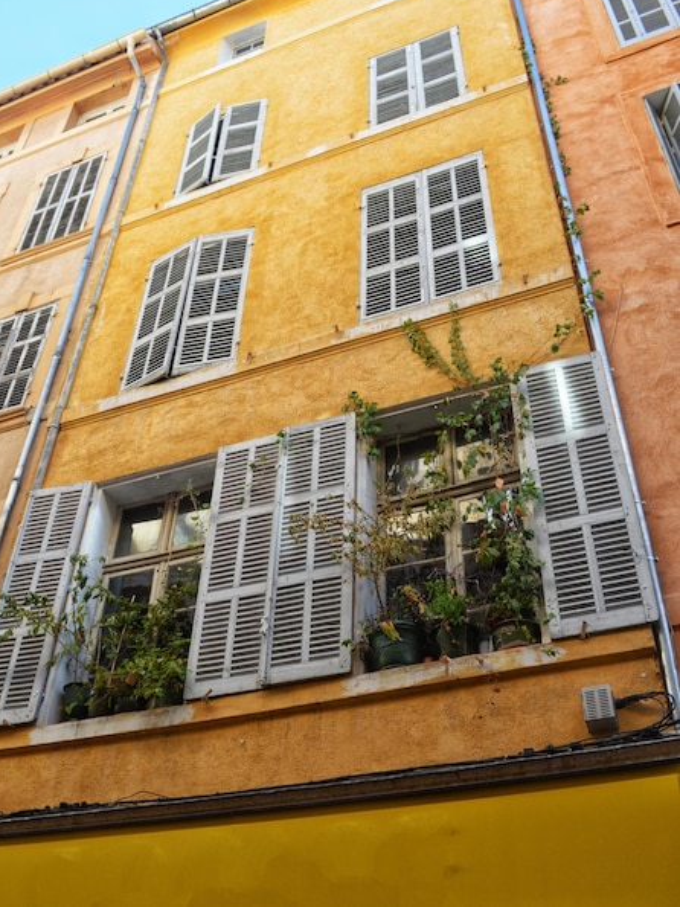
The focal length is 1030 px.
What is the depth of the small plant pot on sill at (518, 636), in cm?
596.5
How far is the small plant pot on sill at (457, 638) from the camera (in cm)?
613.3
